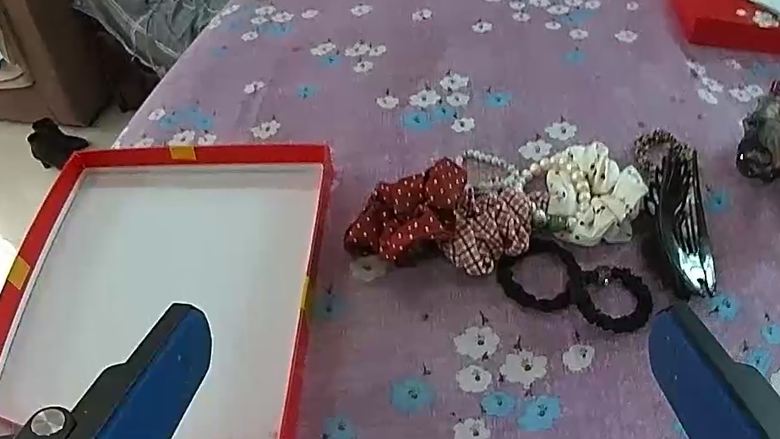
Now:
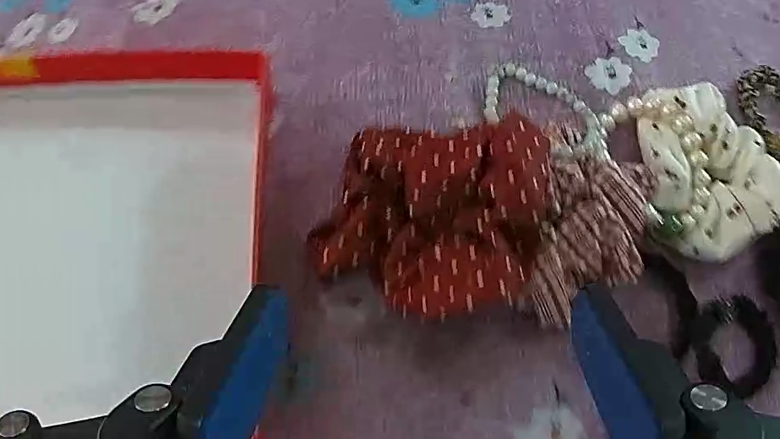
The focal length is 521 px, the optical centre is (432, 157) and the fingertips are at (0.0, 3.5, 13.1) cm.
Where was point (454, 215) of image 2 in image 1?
[414, 210]
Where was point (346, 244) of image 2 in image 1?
[360, 228]
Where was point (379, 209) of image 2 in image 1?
[379, 213]
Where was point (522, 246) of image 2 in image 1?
[448, 223]
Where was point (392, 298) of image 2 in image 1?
[386, 261]
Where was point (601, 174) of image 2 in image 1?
[508, 195]
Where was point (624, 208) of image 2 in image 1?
[519, 210]
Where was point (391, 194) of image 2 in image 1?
[386, 206]
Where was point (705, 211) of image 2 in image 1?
[583, 213]
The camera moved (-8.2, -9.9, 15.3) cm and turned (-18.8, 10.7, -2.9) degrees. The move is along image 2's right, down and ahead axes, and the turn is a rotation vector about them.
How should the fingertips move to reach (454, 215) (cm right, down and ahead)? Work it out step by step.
Match in image 1: (414, 210)
Lens distortion: small
Without the rotation = (414, 210) rotated by (18.8, -10.7, 2.9) degrees = (314, 32)
Parallax in y = 32 − 215 = -183 px
Pixels from centre = 32 − 157 = -125 px
Depth = (focal length × move down − pixels from centre × move ahead) ÷ parallax = (521 × (-9.9) − (-125) × 15.3) ÷ (-183) = (-5157.9 − (-1912.5)) ÷ (-183) = -3245.4 ÷ (-183) = 17.7 cm
Right of the camera = (x − centre x) × depth ÷ focal length = (454 − 432) × 17.7 ÷ 521 = 0.7 cm
Down from the camera = (y − centre y) × depth ÷ focal length = (215 − 157) × 17.7 ÷ 521 = 2.0 cm
From the fingertips = (right, down, depth) − fingertips = (0.7, 2.0, 17.7) − (0.0, 3.5, 13.1) = (0.7, -1.5, 4.6) cm
Would closing now pinch that exact spot? no
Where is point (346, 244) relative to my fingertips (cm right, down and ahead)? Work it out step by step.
Match in image 1: (360, 228)
Lens distortion: small
Without the rotation = (360, 228) rotated by (18.8, -10.7, 2.9) degrees = (256, 48)
Parallax in y = 48 − 244 = -196 px
Pixels from centre = 48 − 157 = -109 px
Depth = (focal length × move down − pixels from centre × move ahead) ÷ parallax = (521 × (-9.9) − (-109) × 15.3) ÷ (-196) = (-5157.9 − (-1667.7)) ÷ (-196) = -3490.2 ÷ (-196) = 17.8 cm
Right of the camera = (x − centre x) × depth ÷ focal length = (346 − 432) × 17.8 ÷ 521 = -2.9 cm
Down from the camera = (y − centre y) × depth ÷ focal length = (244 − 157) × 17.8 ÷ 521 = 3.0 cm
From the fingertips = (right, down, depth) − fingertips = (-2.9, 3.0, 17.8) − (0.0, 3.5, 13.1) = (-2.9, -0.5, 4.7) cm
Would closing now pinch that exact spot? no
